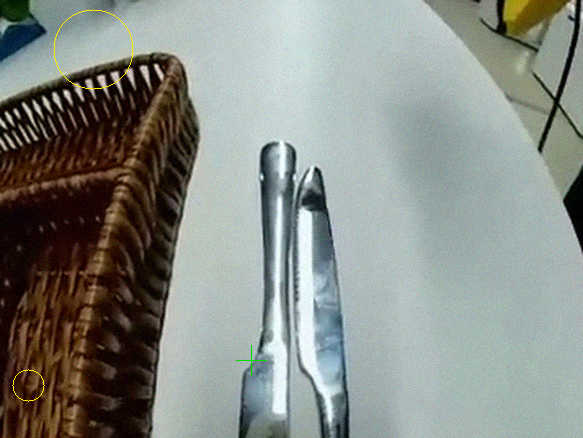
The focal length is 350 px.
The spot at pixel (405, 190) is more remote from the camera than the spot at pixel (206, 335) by 5.0 centimetres.
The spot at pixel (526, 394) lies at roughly 11.5 centimetres from the camera.
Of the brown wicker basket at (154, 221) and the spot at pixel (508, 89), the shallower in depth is the brown wicker basket at (154, 221).
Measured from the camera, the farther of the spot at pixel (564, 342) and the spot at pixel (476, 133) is the spot at pixel (476, 133).
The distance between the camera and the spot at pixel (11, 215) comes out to 12.4 centimetres.
